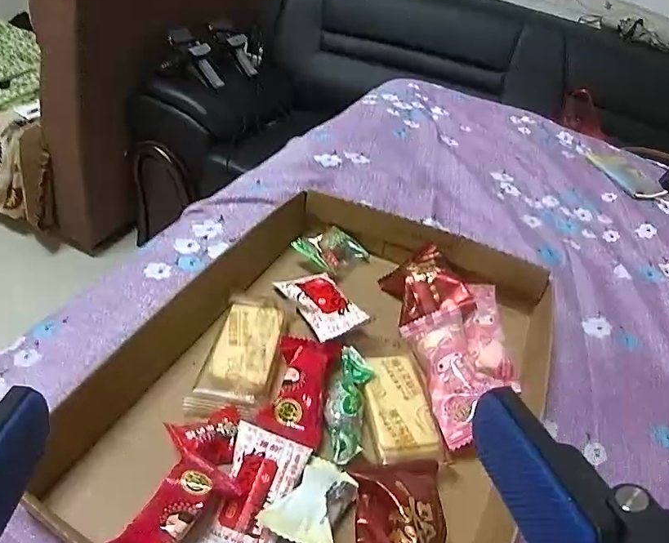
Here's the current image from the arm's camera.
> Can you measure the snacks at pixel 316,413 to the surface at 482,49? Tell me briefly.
Roughly 57.9 inches in a straight line.
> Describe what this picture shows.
An open cardboard box of assorted wrapped sweets and snacks sits on a purple floral cloth, with a black sofa behind it and blue gripper fingers at the lower edges.
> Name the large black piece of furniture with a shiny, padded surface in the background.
A sofa
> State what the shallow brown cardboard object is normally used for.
Holding or carrying items
